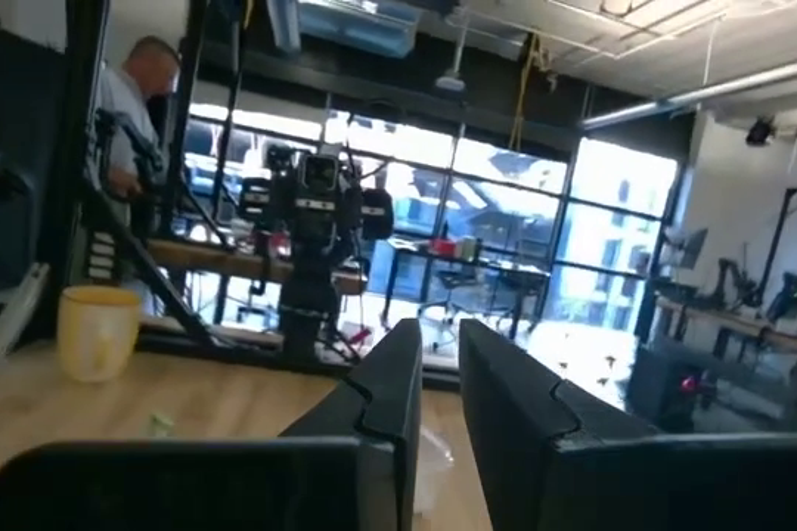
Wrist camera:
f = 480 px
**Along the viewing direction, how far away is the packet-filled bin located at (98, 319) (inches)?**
21.6 in

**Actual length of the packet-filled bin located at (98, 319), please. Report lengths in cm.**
11.5 cm

